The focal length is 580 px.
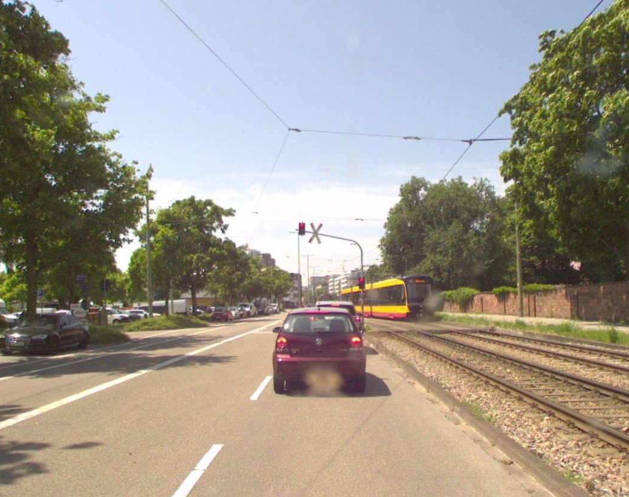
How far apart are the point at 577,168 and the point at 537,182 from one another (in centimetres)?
278

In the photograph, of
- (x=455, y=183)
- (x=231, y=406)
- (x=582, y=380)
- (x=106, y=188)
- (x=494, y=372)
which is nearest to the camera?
(x=231, y=406)

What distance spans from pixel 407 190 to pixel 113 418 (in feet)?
240

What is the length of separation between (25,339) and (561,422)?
1827cm

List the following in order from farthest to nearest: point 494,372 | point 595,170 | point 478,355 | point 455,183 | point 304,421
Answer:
point 455,183 > point 595,170 > point 478,355 > point 494,372 > point 304,421

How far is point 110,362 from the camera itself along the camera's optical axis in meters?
16.1

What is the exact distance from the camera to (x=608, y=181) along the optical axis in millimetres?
24996

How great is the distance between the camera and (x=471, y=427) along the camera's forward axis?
7020mm

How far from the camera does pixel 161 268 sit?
4485cm

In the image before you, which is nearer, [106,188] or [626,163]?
[626,163]

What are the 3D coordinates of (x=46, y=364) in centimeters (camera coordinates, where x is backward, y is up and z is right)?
(-1656, -335, -779)

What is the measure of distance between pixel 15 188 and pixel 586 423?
24190 millimetres

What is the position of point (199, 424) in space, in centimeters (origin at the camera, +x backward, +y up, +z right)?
(-712, -220, -145)

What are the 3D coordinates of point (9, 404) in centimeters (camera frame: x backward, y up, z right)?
(-905, -247, -486)

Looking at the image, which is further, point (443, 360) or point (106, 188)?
point (106, 188)

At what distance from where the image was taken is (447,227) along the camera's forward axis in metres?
72.5

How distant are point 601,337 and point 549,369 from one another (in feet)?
25.1

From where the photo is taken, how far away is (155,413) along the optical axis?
795 centimetres

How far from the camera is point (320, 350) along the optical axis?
9582 mm

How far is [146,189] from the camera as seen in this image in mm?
27781

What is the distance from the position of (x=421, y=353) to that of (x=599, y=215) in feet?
44.3

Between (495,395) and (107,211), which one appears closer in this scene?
(495,395)

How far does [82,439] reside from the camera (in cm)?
645
